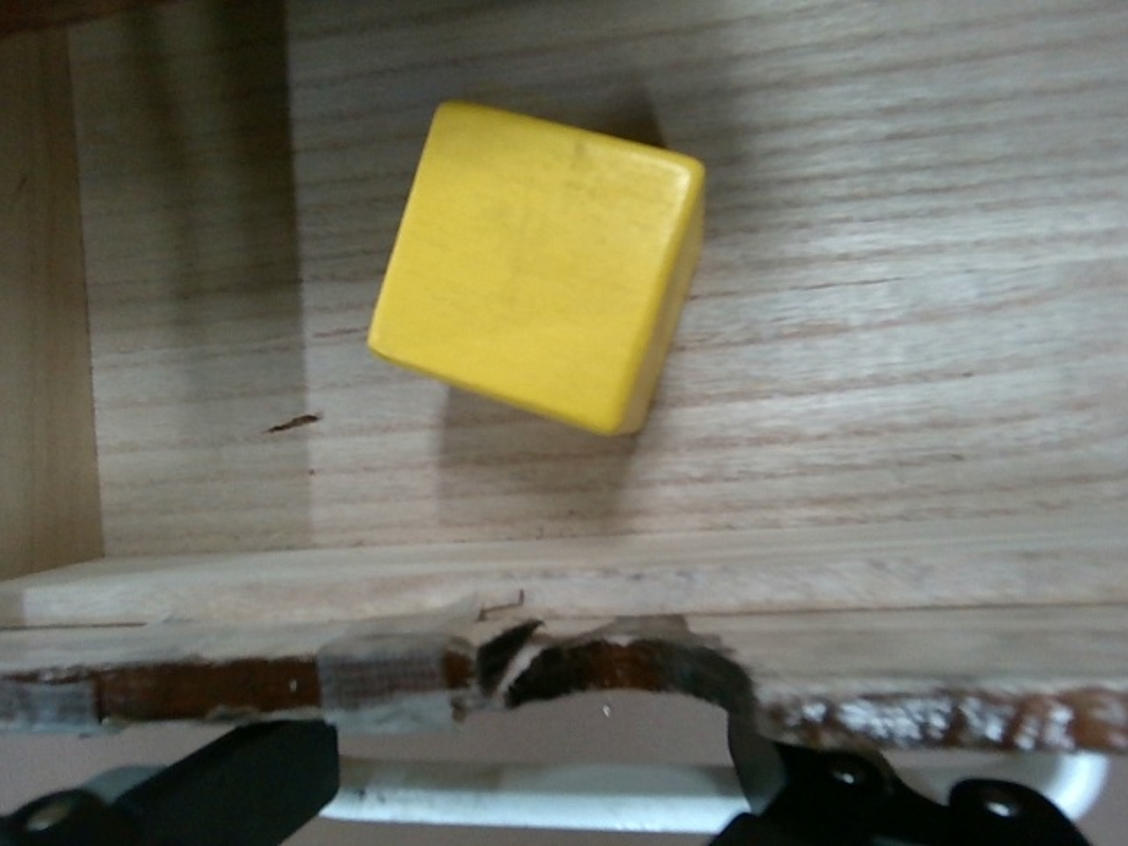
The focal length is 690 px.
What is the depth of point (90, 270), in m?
0.217
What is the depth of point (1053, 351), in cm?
17.5
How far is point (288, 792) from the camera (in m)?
0.129
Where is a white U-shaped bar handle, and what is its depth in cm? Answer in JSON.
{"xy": [529, 799], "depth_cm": 15.4}
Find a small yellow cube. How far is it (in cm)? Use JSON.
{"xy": [538, 267], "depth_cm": 14.2}
